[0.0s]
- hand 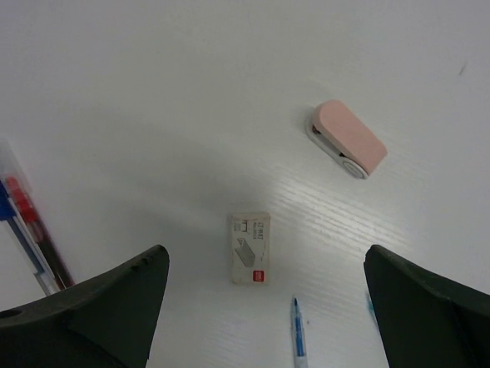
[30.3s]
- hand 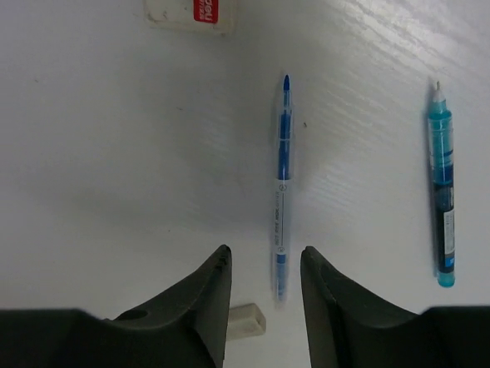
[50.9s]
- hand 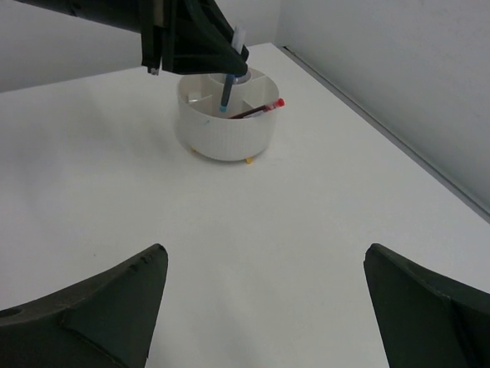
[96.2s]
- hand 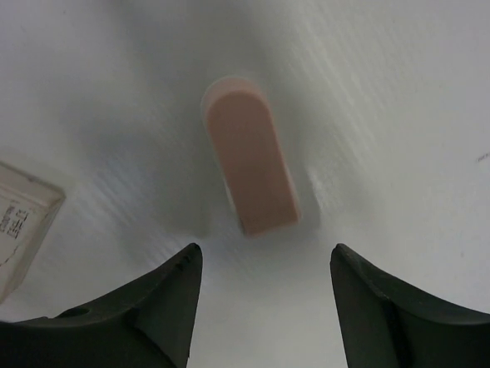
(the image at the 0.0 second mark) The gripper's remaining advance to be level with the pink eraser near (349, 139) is 10.5 centimeters.
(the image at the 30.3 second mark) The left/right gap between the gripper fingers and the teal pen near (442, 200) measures 8.5 centimeters right.
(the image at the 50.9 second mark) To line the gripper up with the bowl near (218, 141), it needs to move 6.8 centimeters left.
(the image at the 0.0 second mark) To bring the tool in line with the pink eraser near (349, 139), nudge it right.
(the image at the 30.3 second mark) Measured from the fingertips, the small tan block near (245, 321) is 9.2 centimeters away.
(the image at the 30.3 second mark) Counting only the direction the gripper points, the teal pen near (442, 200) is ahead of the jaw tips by 2.3 centimeters.
